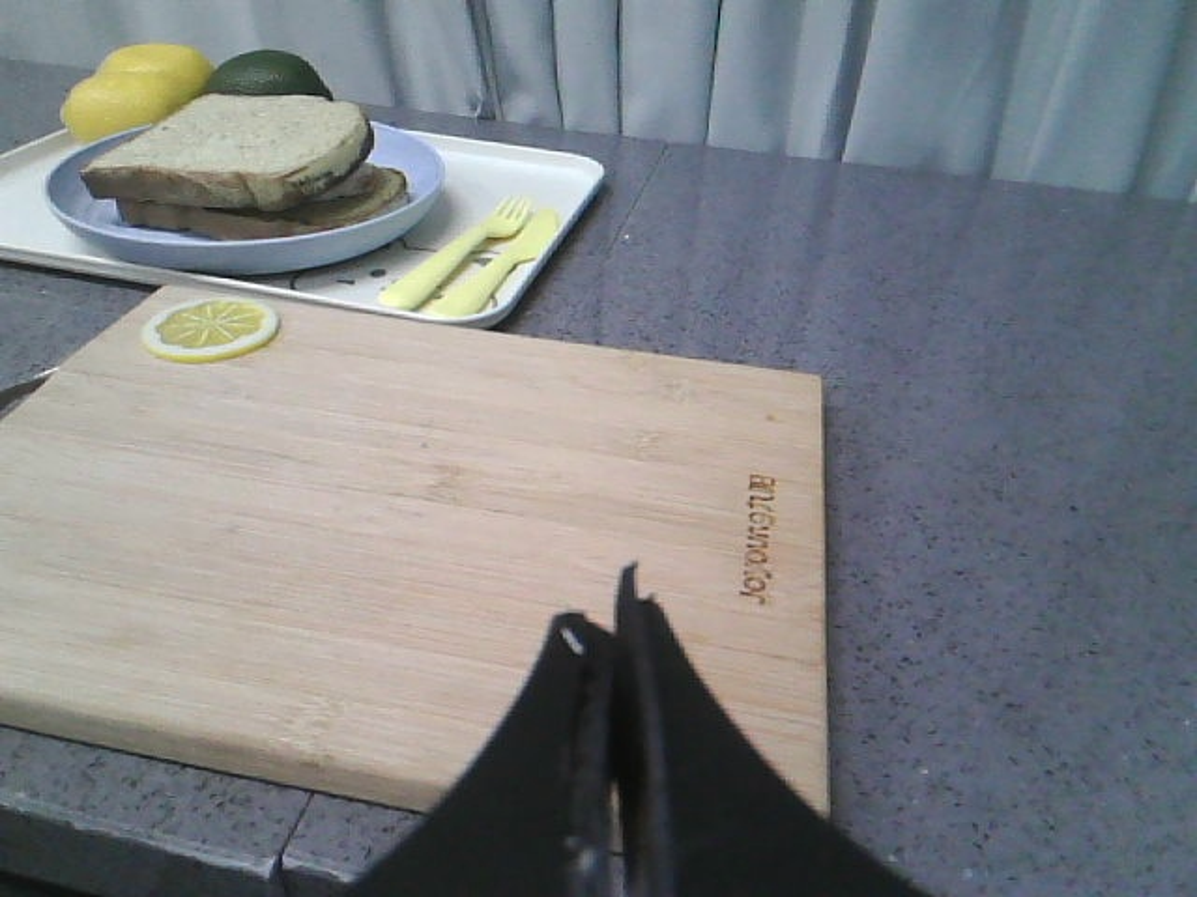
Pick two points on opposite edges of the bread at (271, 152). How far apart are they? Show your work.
Physical size ≈ 14.8 cm
Edges: (111, 149), (367, 154)
Size in pixels = √((367 − 111)² + (154 − 149)²) = 256 px
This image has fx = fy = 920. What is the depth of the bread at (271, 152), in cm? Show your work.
Depth = focal length × physical size ÷ size in pixels = 920 × 14.8 ÷ 256 = 53.2 cm
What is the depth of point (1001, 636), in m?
0.323
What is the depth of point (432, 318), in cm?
45.8
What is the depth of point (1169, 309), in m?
0.546
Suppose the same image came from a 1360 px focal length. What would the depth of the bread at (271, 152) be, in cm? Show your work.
Depth = focal length × physical size ÷ size in pixels = 1360 × 14.8 ÷ 256 = 78.6 cm
